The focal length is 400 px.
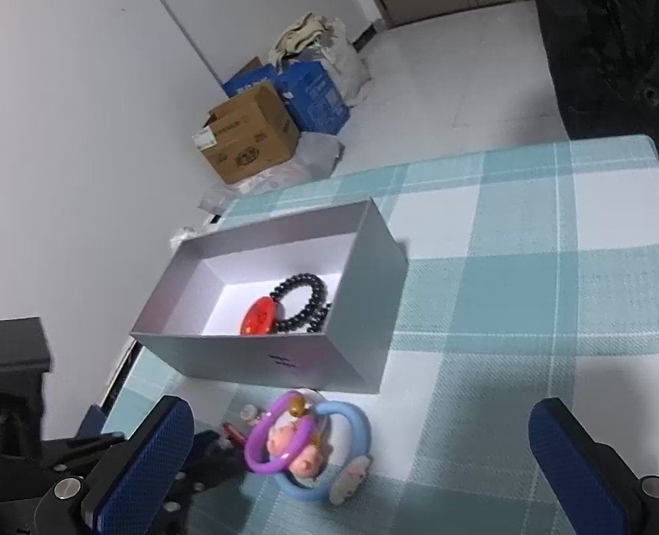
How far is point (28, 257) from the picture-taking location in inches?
33.45

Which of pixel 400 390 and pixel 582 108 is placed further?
pixel 582 108

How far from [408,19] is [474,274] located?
2.54 metres

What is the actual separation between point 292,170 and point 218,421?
1.01m

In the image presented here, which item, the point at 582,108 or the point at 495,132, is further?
the point at 495,132

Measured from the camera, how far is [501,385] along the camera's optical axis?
0.18 meters

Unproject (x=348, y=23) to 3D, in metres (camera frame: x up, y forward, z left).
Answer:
(1.441, 2.060, -0.081)

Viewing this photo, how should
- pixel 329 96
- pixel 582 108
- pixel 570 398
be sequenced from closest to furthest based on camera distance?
pixel 570 398, pixel 582 108, pixel 329 96

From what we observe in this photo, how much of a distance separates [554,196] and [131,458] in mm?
281

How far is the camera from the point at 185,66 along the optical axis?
4.011ft

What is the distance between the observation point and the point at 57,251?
3.019ft

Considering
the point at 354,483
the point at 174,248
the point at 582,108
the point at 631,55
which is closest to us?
the point at 354,483

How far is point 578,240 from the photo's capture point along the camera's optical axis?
0.21 meters

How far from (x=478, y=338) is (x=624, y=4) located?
336 mm

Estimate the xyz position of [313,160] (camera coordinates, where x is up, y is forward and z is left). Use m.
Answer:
(0.334, 1.228, 0.053)

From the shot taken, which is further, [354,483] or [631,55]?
[631,55]

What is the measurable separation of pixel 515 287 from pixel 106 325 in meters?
1.13

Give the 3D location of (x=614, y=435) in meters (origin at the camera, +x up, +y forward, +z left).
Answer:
(-0.075, 0.136, -0.127)

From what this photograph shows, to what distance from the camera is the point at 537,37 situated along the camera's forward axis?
136.6 cm

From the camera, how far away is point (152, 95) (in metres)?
1.13

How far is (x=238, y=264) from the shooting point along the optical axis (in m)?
0.34

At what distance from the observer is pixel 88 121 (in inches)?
38.10

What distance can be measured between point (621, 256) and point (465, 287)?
0.329 feet
